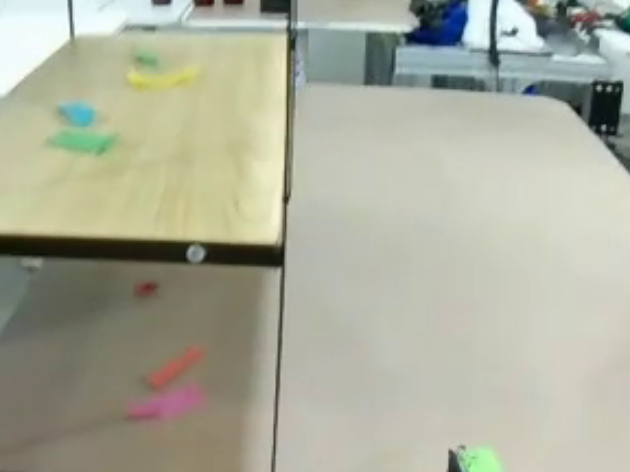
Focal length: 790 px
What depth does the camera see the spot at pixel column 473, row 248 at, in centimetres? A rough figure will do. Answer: 70 centimetres or so.
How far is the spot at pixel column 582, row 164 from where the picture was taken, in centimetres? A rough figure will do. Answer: 90 centimetres from the camera.
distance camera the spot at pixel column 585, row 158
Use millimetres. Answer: Its depth is about 921 millimetres.
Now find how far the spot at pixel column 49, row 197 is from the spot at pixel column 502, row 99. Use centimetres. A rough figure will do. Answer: approx 87 centimetres
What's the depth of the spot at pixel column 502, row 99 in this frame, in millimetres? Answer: 1117 millimetres from the camera.
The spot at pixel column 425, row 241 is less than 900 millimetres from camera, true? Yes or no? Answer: Yes.
